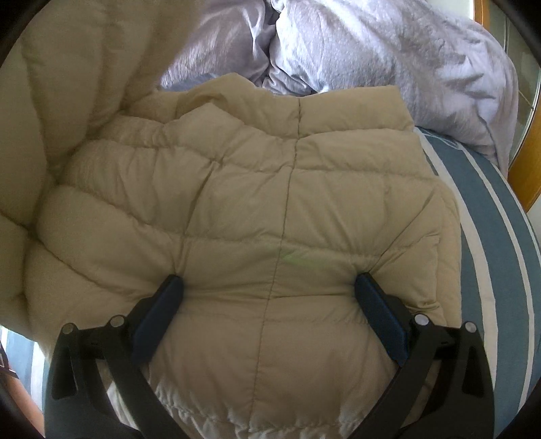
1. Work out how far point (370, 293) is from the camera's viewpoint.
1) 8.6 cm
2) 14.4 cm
1
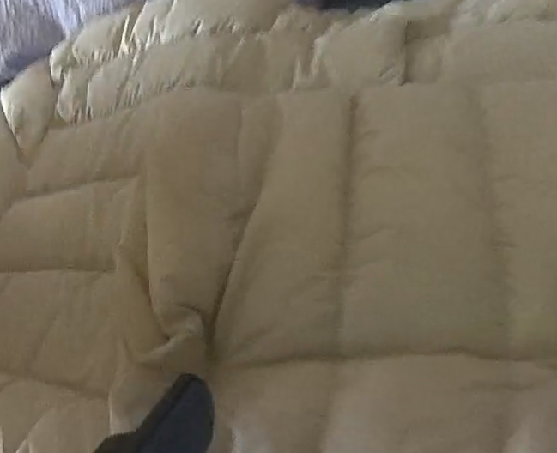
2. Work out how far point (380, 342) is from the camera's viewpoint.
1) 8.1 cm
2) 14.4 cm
2
